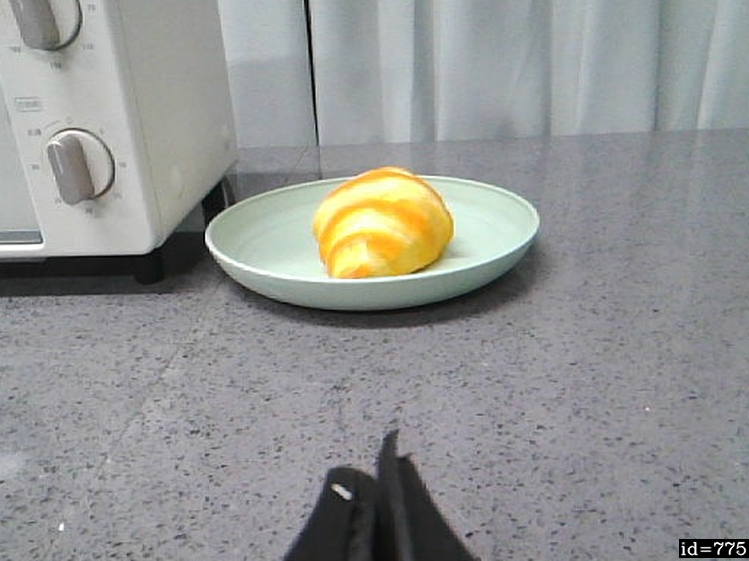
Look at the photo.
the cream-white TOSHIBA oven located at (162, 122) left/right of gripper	left
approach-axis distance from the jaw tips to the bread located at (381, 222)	0.288 m
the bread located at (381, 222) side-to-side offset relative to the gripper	right 0.007 m
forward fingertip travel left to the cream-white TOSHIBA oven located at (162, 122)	0.317 m
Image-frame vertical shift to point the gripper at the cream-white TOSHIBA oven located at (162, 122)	up
